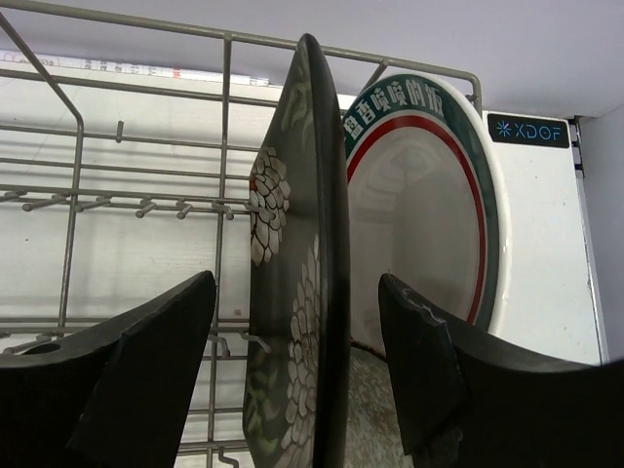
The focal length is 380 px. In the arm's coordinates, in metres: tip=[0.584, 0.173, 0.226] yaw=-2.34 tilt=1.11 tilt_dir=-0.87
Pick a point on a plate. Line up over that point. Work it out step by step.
Plate: at (423, 156)
Where the gripper would land: (296, 282)
Gap right in the picture ≈ 0.071 m
Gap up in the picture ≈ 0.070 m
Picture right, in the arm's axes = (cos(yaw), sin(yaw)) = (cos(-2.34), sin(-2.34)) = (-0.696, -0.718)
Picture up, in the arm's axes = (-sin(yaw), cos(yaw)) = (0.718, -0.696)
Move = gap right · picture right + gap up · picture up = 0.071 · (-0.696, -0.718) + 0.070 · (0.718, -0.696) = (0.001, -0.100) m
Target = tip + move = (0.584, 0.173) + (0.001, -0.100) = (0.585, 0.073) m
Length of the move = √(0.001² + (-0.100)²) = 0.100 m
Already lined up (within 0.02 m)? 0.100 ≥ 0.02, so no
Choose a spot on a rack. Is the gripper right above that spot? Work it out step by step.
Rack: at (76, 200)
Where the gripper would land: (296, 282)
Gap right in the picture ≈ -0.156 m
Gap up in the picture ≈ 0.081 m
Picture right, in the arm's axes = (cos(yaw), sin(yaw)) = (cos(-2.34), sin(-2.34)) = (-0.696, -0.718)
Picture up, in the arm's axes = (-sin(yaw), cos(yaw)) = (0.718, -0.696)
Move = gap right · picture right + gap up · picture up = -0.156 · (-0.696, -0.718) + 0.081 · (0.718, -0.696) = (0.167, 0.056) m
Target = tip + move = (0.584, 0.173) + (0.167, 0.056) = (0.751, 0.229) m
Length of the move = √(0.167² + 0.056²) = 0.176 m
Lined up (within 0.02 m)? 0.176 ≥ 0.02, so no
